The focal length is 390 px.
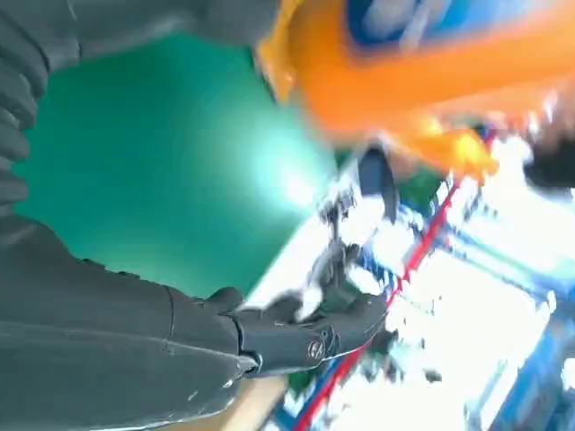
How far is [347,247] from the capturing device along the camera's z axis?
118.5 centimetres

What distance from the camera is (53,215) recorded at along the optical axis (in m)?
0.33

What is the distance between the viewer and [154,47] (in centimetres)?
33.2

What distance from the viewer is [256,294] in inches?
32.25

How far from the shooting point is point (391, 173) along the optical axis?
3.096ft

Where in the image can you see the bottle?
(467, 63)

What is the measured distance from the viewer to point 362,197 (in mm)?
1078
